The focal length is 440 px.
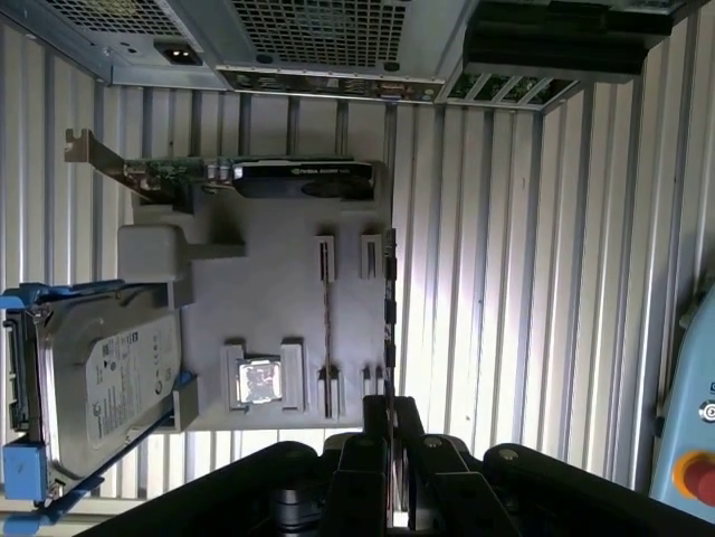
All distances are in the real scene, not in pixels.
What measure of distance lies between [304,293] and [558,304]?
0.208 meters

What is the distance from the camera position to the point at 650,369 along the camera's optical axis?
1.210ft

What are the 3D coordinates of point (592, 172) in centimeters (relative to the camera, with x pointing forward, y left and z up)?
(35.5, -19.0, 8.1)

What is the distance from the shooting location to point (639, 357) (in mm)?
368

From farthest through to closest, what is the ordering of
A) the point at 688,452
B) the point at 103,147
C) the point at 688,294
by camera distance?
the point at 688,294 > the point at 688,452 > the point at 103,147

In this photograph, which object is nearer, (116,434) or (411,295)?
(116,434)

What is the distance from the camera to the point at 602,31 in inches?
8.04

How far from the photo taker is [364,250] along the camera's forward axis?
1.109ft

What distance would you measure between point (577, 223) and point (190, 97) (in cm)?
32.6

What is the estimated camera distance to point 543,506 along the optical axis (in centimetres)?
9.8

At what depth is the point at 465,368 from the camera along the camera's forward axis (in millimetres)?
366

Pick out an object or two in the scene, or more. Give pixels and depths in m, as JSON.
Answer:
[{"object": "small square chip", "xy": [260, 380], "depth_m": 0.352}, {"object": "card", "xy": [278, 178], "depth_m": 0.276}]

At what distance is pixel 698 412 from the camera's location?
13.29 inches

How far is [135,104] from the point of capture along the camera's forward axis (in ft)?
1.139

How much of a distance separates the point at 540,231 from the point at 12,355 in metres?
0.354

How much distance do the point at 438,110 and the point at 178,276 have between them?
0.782ft

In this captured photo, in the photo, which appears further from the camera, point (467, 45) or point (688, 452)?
point (688, 452)

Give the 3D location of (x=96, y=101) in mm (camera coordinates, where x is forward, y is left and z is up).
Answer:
(346, 207, 136)
